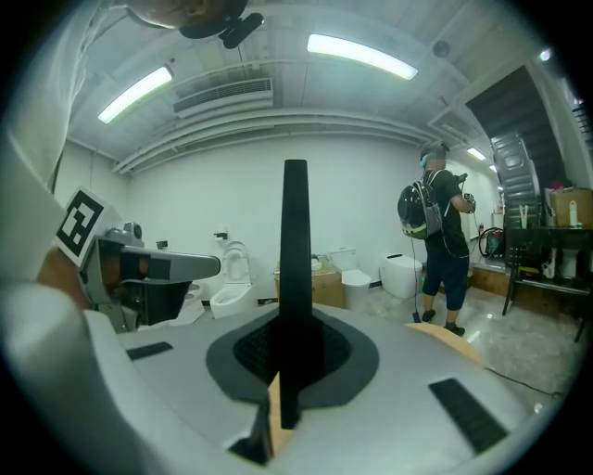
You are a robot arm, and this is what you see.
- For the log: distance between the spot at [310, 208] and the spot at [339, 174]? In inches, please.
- Roughly 26.1 in in a straight line.
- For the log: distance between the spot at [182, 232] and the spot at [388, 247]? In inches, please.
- Roughly 125.4 in in a straight line.
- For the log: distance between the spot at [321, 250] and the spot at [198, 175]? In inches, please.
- Roughly 84.0 in in a straight line.
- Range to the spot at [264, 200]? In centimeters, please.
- Close to 184.9 cm.
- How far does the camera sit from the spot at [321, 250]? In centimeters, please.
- Roughly 189.3 cm from the viewpoint.
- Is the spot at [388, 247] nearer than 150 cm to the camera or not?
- nope
